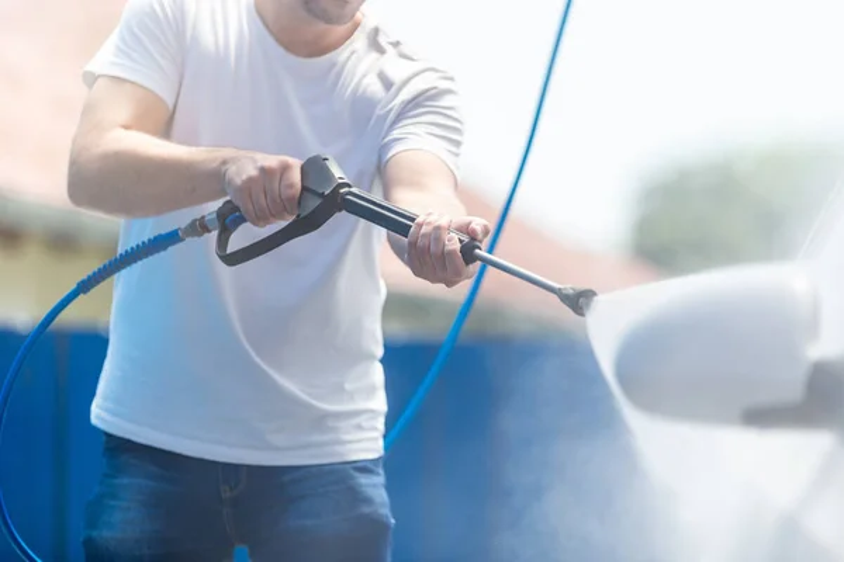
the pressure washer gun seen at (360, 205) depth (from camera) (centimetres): 219.9
